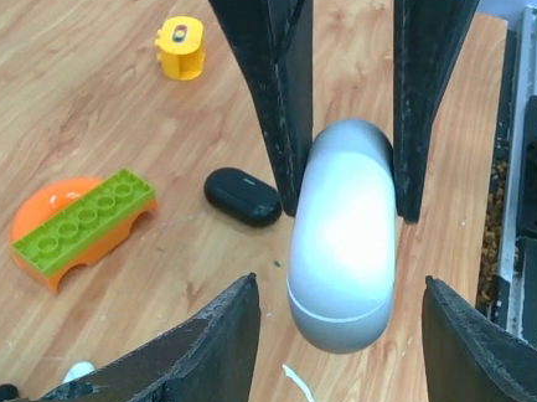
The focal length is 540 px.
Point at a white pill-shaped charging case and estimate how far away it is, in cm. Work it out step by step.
Location: (341, 256)
Edge pixels: (292, 235), (394, 237)
Span in pixels = √((394 − 292)² + (237 − 235)²) = 102 px
True span ≈ 2.2 cm
Distance from the camera = focal length × true span / span in pixels = 540 × 2.2 / 102 = 11.6 cm
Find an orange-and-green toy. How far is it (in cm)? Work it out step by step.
Location: (75, 220)
Edge pixels: (18, 263), (135, 175)
Span in pixels = √((135 − 18)² + (263 − 175)²) = 146 px
True span ≈ 10.0 cm
Distance from the camera = focal length × true span / span in pixels = 540 × 10.0 / 146 = 37.0 cm
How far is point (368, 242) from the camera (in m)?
0.114
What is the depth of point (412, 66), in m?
0.117
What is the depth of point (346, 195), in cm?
12.1
